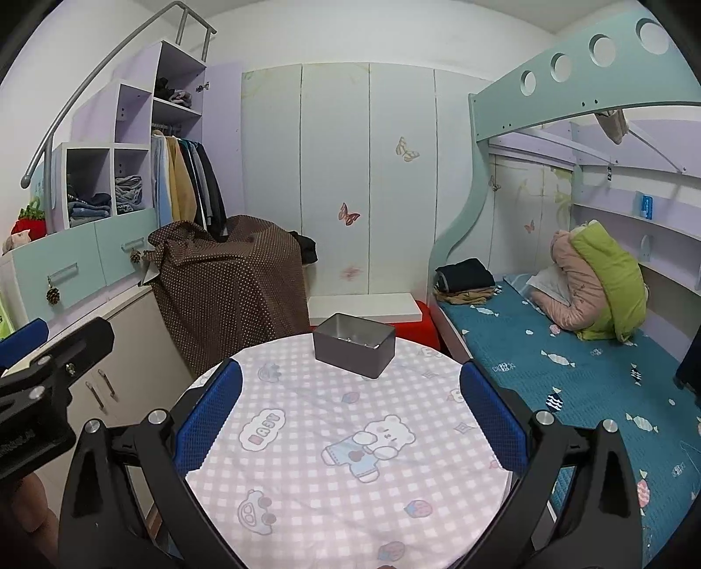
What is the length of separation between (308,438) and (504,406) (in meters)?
0.352

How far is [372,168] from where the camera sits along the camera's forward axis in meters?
1.434

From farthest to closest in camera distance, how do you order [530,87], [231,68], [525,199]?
1. [525,199]
2. [231,68]
3. [530,87]

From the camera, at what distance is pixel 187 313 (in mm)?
913

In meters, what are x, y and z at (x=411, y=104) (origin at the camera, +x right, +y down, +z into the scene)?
(0.358, -1.052, 1.288)

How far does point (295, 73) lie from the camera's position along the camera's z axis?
121.5 centimetres

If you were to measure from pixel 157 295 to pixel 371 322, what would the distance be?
863 mm

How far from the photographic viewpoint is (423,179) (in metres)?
1.447

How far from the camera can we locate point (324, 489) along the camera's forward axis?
0.870 feet

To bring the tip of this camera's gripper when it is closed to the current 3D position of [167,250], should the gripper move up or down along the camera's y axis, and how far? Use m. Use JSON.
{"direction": "up", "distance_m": 0.172}

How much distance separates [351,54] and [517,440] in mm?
1807

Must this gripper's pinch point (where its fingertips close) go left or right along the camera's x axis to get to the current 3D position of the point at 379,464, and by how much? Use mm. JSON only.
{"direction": "right", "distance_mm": 38}

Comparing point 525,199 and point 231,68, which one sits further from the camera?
point 525,199

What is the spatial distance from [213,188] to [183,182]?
0.841ft

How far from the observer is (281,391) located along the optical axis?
45.0 centimetres

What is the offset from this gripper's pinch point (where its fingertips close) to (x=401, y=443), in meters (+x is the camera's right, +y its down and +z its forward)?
(0.072, 0.189, 0.204)

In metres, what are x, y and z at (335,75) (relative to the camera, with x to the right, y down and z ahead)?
(-0.083, -1.227, 1.226)

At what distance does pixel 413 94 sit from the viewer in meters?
1.263

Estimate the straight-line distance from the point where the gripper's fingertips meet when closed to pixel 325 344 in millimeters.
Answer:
396

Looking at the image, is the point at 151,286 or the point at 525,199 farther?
the point at 525,199

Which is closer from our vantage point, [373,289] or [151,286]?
[151,286]

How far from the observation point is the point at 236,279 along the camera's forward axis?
33.08 inches

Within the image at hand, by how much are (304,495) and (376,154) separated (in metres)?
1.538

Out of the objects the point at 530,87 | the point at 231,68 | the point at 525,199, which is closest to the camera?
the point at 530,87

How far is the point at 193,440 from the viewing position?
0.212 ft

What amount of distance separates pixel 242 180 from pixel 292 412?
1.404 metres

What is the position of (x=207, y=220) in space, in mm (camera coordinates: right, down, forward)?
(-751, -339, 1253)
